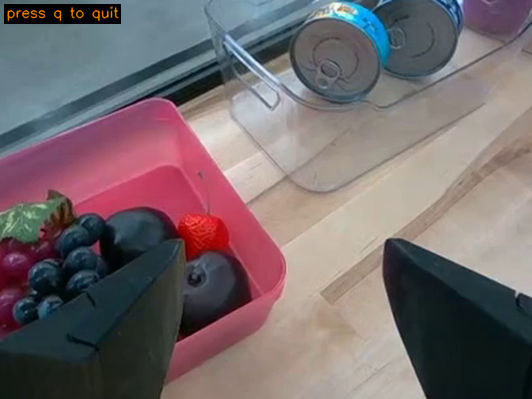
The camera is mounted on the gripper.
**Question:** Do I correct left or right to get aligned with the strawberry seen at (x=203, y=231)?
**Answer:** The answer is left.

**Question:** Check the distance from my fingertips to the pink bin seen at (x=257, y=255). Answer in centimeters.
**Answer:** The pink bin seen at (x=257, y=255) is 17.5 cm away.

